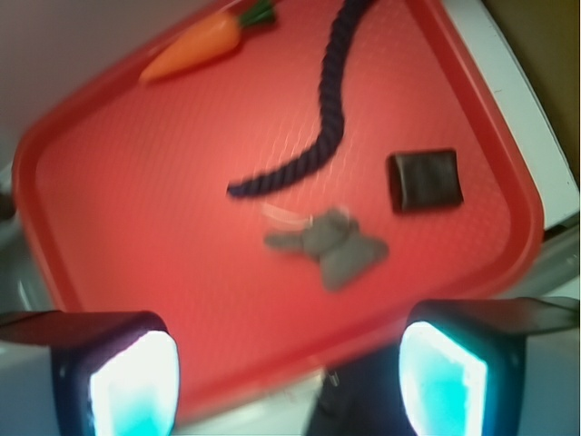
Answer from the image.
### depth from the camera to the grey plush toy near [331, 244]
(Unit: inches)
8.5 in.

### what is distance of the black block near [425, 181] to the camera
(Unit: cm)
Its depth is about 21.7 cm.

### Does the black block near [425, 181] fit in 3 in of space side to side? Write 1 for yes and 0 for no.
1

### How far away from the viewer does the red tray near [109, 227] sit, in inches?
I'd estimate 10.7 in.

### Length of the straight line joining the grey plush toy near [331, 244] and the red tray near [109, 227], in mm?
202 mm or so.

